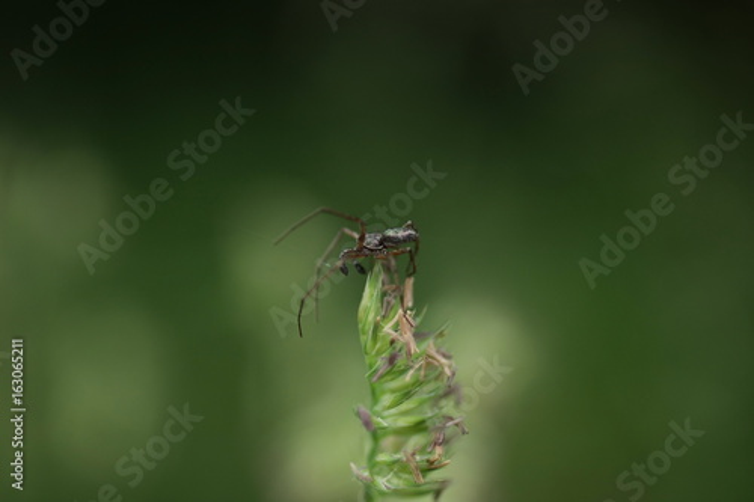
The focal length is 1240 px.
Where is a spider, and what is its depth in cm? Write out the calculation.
Location: (361, 249)
Opposite edges: (275, 243), (418, 234)
Apparent size = √((418 − 275)² + (243 − 234)²) = 143 px
Actual size ≈ 1.4 cm
Depth = focal length × actual size / apparent size = 1240 × 1.4 / 143 = 12.1 cm
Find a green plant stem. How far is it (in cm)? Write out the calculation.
Location: (403, 395)
Opposite edges: (391, 275), (412, 495)
Apparent size = √((412 − 391)² + (495 − 275)²) = 221 px
Actual size ≈ 1.9 cm
Depth = focal length × actual size / apparent size = 1240 × 1.9 / 221 = 10.7 cm
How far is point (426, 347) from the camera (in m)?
0.11
